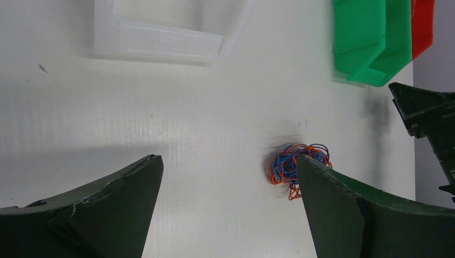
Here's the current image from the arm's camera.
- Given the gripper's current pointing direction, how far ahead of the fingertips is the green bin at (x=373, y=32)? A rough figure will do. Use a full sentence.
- The forward offset of the green bin at (x=373, y=32) from the gripper's fingertips along the gripper's axis is 10 inches.
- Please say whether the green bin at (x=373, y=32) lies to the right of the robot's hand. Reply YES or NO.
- YES
